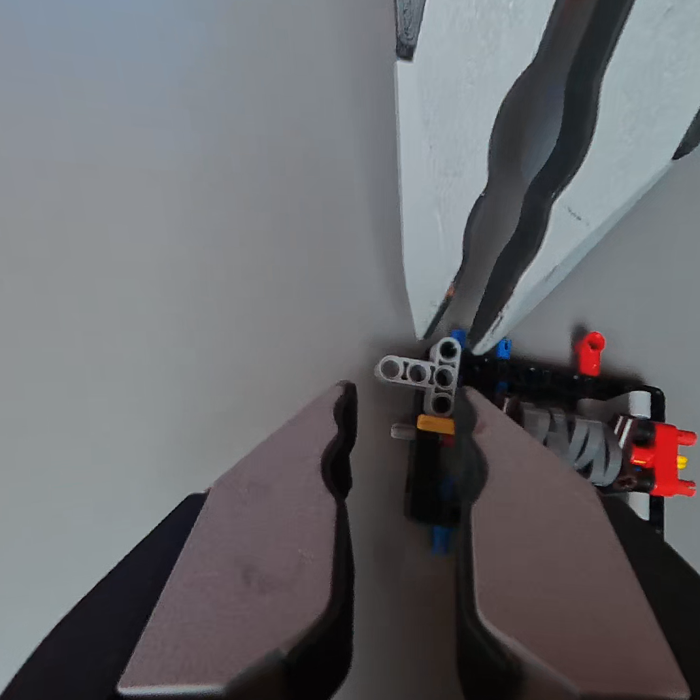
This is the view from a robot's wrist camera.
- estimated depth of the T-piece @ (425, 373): 15.9 centimeters.
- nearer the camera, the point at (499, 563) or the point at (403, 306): The point at (499, 563).
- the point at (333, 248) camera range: 18.2 centimeters.
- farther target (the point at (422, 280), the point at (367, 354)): The point at (367, 354).
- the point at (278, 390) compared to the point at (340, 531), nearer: The point at (340, 531).
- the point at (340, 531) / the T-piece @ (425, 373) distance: 8.1 centimeters.
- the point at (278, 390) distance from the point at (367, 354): 3.1 centimeters.
